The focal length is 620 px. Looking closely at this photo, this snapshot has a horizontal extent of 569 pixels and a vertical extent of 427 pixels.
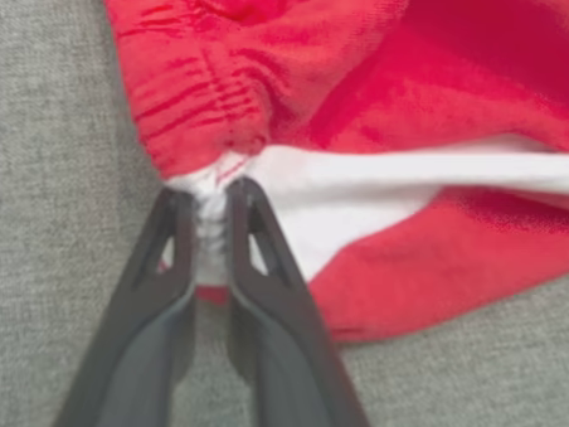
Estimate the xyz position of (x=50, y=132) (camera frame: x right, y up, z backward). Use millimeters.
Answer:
(-50, 17, -126)

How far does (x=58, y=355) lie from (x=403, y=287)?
6.8 cm

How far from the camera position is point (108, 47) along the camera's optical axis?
13.7 centimetres

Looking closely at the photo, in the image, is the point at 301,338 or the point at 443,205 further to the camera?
the point at 443,205

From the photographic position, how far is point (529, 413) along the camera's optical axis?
0.133m

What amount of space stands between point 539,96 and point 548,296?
43 millimetres

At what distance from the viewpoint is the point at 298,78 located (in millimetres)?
111

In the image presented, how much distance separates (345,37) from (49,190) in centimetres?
6.6

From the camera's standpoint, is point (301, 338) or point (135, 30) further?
point (135, 30)

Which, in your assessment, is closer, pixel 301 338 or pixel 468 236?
pixel 301 338

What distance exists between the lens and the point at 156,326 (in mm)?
74

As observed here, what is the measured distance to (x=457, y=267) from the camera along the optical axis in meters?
0.131

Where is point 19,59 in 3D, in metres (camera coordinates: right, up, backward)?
(-0.059, 0.035, -0.130)

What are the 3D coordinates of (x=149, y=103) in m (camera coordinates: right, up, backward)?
(-0.024, 0.020, -0.109)

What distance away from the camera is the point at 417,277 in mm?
128

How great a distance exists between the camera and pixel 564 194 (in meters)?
0.132

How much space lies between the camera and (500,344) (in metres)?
0.136

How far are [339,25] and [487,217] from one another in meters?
0.050

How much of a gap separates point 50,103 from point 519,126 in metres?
0.097

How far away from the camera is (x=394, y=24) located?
0.128 m
